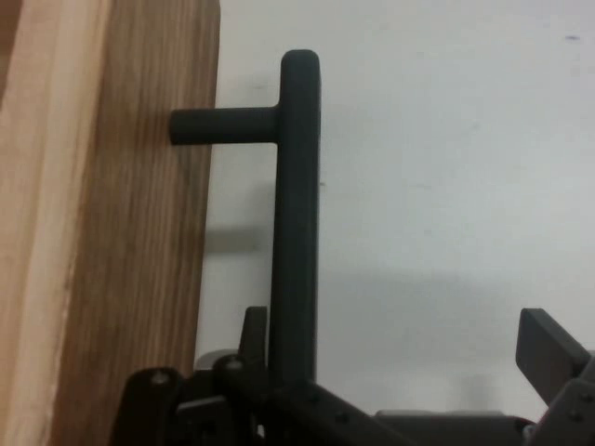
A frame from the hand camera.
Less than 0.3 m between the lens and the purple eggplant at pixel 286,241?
not in frame
